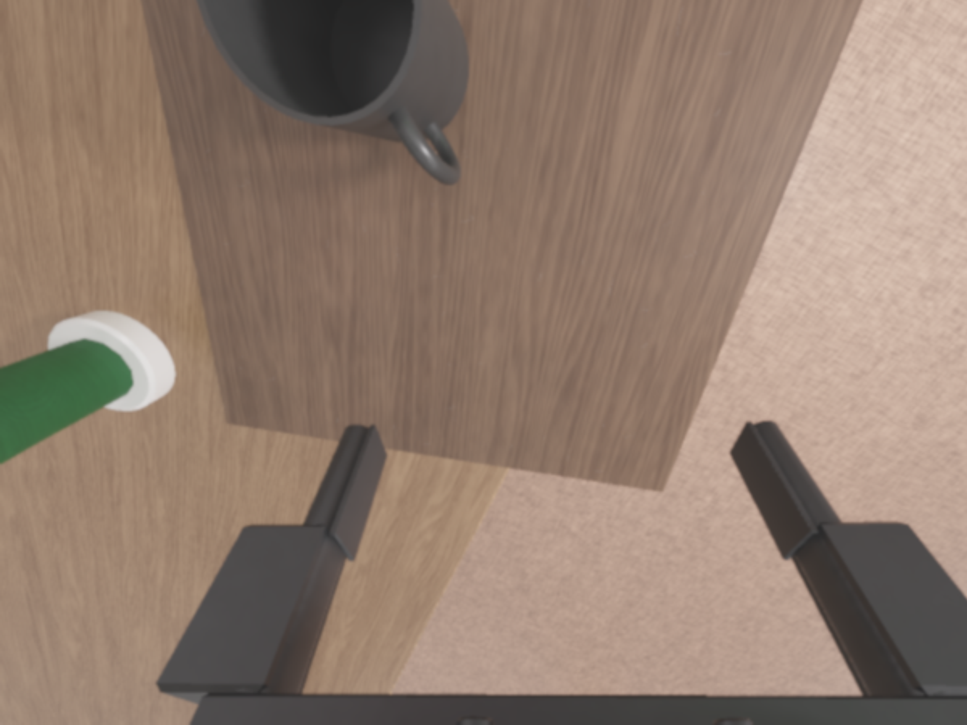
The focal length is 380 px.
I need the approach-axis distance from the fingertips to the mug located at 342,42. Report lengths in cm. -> 23
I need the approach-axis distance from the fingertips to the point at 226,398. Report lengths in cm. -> 17
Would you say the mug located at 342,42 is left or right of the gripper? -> left
